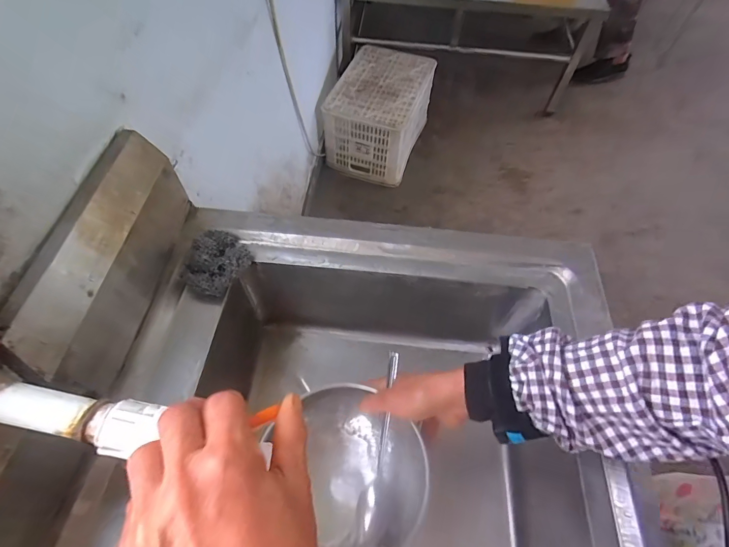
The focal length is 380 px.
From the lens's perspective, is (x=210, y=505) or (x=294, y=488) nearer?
(x=210, y=505)

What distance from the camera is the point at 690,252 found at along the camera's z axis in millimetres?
1556

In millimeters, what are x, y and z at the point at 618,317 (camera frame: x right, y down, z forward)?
(837, 147, 1268)

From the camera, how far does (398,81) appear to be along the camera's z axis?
61.14 inches

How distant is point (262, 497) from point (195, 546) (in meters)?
0.032

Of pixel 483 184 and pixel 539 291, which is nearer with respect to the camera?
pixel 539 291

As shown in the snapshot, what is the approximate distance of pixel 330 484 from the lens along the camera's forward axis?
0.439m

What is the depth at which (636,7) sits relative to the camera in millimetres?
1817

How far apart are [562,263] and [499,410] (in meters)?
0.243

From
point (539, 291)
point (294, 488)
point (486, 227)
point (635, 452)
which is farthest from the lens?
point (486, 227)

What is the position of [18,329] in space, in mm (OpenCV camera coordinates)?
(-286, 46, 318)

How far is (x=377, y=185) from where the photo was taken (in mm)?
1624

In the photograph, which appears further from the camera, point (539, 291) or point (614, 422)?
point (539, 291)

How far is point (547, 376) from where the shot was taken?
332 mm

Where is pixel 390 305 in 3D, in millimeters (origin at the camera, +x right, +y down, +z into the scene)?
(40, 50, 597)

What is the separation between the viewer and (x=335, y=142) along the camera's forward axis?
155.1 cm

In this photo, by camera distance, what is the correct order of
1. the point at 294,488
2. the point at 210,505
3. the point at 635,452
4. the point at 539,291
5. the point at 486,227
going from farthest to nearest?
the point at 486,227 → the point at 539,291 → the point at 635,452 → the point at 294,488 → the point at 210,505

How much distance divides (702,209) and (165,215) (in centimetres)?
207.6

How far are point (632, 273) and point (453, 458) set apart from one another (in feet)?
4.040

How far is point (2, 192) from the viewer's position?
32.1 cm

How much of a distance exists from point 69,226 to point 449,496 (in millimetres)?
576

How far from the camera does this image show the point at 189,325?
47.8 centimetres

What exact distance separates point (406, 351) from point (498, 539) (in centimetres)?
28.8
